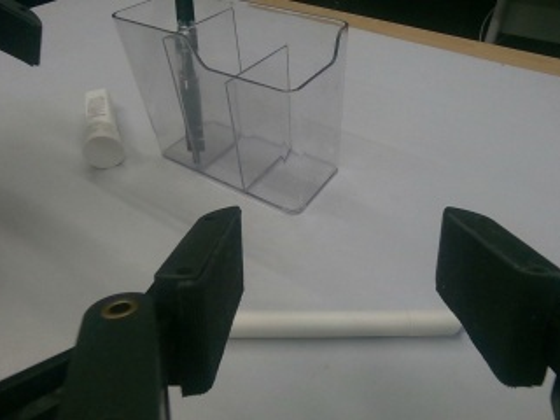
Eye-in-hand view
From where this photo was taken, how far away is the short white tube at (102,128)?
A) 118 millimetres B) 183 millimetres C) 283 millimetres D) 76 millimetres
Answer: C)
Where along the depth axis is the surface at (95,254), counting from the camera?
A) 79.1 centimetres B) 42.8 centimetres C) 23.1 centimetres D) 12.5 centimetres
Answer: C)
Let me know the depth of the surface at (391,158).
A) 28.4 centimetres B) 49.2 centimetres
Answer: A)
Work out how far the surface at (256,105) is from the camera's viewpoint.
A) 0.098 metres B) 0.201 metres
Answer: B)
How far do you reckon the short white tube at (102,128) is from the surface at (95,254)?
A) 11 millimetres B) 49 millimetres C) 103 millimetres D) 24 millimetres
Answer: C)
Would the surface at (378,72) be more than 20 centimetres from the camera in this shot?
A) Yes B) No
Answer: A)
